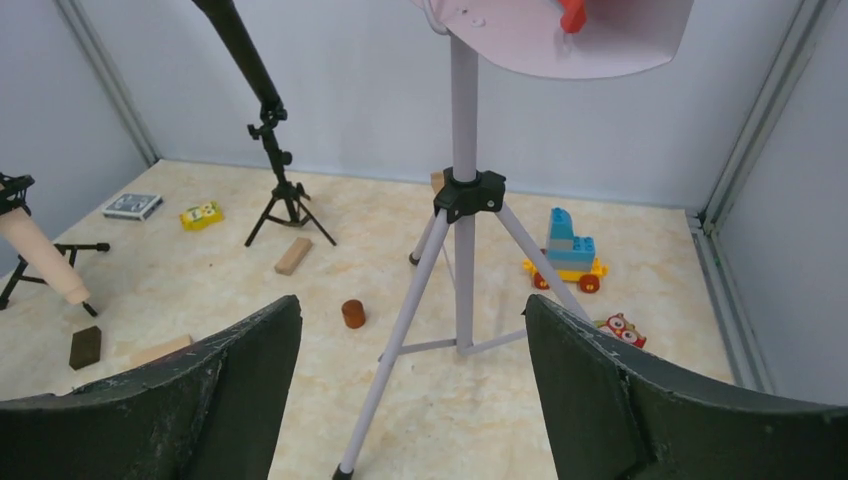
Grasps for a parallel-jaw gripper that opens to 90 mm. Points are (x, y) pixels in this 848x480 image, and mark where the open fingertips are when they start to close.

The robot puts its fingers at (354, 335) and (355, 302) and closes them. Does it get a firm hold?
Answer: Yes

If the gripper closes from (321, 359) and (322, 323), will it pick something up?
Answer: No

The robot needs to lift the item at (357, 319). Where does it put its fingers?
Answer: [[338, 319], [372, 317]]

